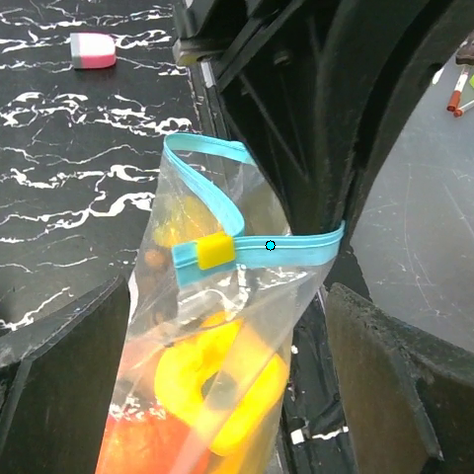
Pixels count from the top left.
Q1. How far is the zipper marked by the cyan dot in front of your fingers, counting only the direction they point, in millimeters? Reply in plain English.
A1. Something like 17 mm.

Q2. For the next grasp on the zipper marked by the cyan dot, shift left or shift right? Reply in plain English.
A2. Hmm, right.

